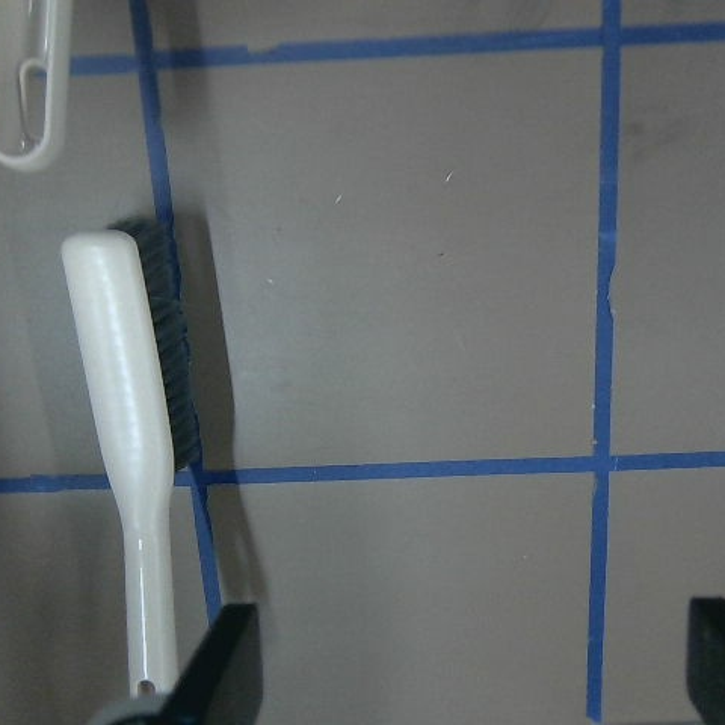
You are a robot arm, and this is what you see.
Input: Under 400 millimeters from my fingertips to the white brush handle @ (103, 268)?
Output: Yes.
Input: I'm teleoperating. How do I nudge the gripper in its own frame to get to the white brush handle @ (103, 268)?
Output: 167 millimeters to the left; 85 millimeters up; 186 millimeters forward.
